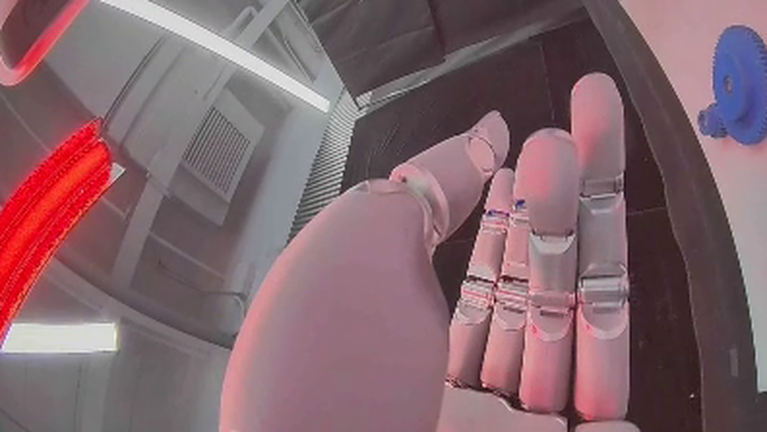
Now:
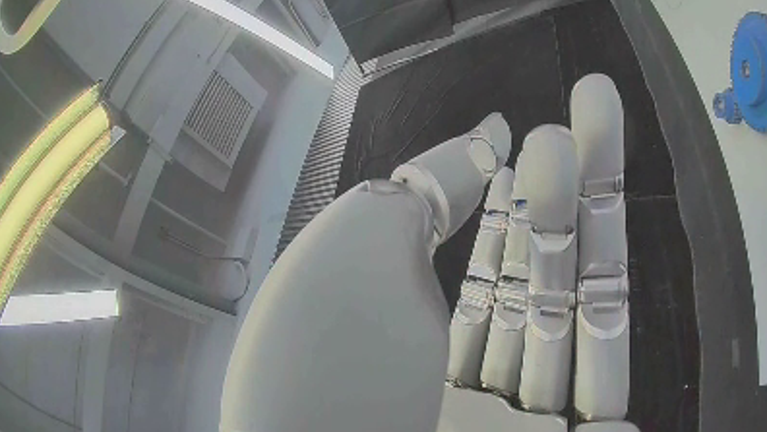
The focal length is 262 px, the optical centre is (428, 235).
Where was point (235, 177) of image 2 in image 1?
[233, 211]
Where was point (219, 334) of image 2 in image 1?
[218, 366]
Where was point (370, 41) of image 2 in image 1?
[364, 75]
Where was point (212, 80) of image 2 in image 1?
[209, 115]
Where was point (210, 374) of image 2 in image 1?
[209, 409]
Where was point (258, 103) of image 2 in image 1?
[255, 138]
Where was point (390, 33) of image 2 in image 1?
[383, 67]
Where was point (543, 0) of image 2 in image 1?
[530, 27]
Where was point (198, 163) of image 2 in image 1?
[196, 198]
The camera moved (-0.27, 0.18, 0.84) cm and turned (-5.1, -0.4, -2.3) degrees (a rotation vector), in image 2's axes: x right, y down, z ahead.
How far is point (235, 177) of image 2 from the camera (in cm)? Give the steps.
Match in image 1: (233, 211)
Lens distortion: too large to triangulate
Estimated depth ≈ 155.3 cm
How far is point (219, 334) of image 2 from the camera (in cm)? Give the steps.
Match in image 1: (218, 366)
Lens distortion: too large to triangulate
Estimated depth ≈ 118.5 cm
